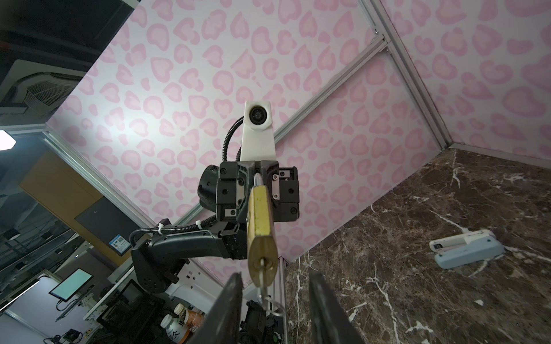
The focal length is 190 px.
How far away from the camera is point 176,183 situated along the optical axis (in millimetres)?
734

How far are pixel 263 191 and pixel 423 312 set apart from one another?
459mm

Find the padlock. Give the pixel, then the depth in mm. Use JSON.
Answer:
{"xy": [262, 226], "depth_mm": 101}

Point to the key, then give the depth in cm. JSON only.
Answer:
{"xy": [262, 278], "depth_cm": 11.3}

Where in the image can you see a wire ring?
(276, 306)

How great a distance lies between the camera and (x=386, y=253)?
0.514 meters

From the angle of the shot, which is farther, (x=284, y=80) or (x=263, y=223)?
(x=284, y=80)

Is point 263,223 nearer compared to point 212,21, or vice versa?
point 263,223

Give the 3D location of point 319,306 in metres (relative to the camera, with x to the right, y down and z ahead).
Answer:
(0.017, 0.046, 0.070)

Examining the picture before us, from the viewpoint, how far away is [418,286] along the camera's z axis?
1.344 feet

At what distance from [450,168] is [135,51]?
102.4 centimetres

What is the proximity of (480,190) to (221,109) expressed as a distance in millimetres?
749

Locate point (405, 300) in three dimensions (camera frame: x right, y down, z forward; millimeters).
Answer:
(279, 254, 408)

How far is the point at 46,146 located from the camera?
66.6 cm

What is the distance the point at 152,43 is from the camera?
60.6 cm

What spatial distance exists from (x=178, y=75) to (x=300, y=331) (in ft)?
2.651

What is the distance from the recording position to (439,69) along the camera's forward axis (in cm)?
52.6

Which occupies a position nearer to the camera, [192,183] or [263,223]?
[263,223]

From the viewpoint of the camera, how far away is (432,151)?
27.48 inches

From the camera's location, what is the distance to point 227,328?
65 mm
